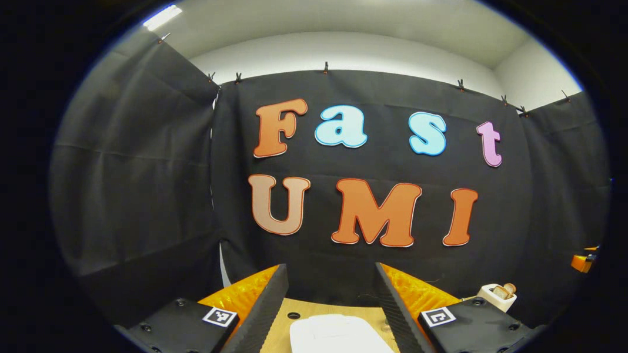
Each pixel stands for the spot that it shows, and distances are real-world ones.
Question: How far is point (257, 56) away from point (415, 184)? Tell me briefly.
Answer: About 1.217 m, straight-line.

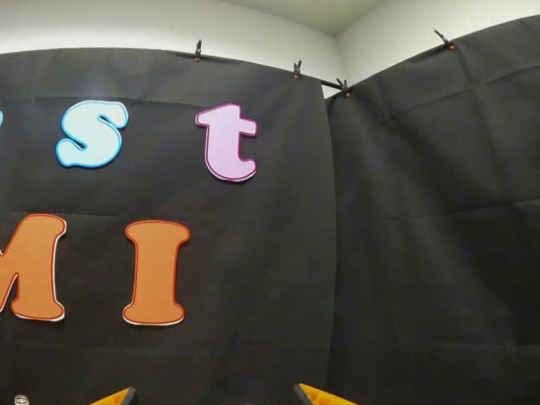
Question: How far is point (195, 343) away from point (233, 89)? Tell me briefly.
Answer: About 0.890 m, straight-line.

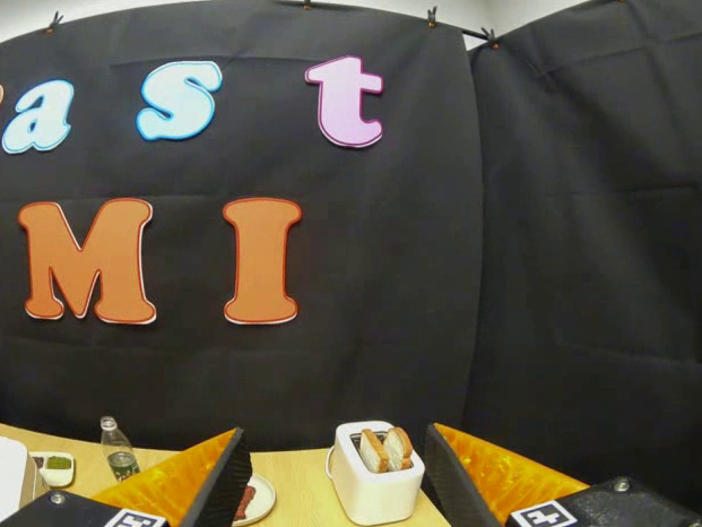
Question: How far is point (335, 14) away from the bottle near (121, 449)? Tell me briefly.
Answer: About 1.232 m, straight-line.

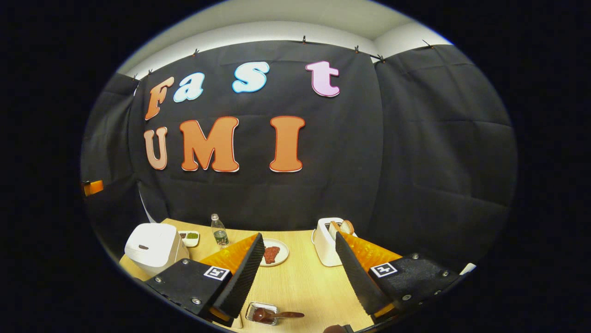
Question: How far is the bottle near (219, 231) away from the plate near (283, 254)? Tell me briefly.
Answer: About 0.294 m, straight-line.

